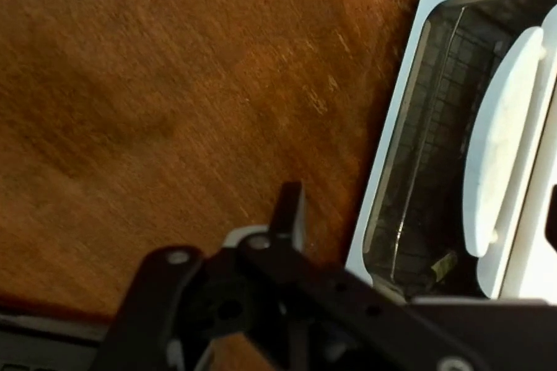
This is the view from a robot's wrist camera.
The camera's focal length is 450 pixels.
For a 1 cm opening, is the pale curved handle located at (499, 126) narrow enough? no
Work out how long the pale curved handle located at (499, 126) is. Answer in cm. 13.4 cm
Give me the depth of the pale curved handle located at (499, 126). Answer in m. 0.264 m
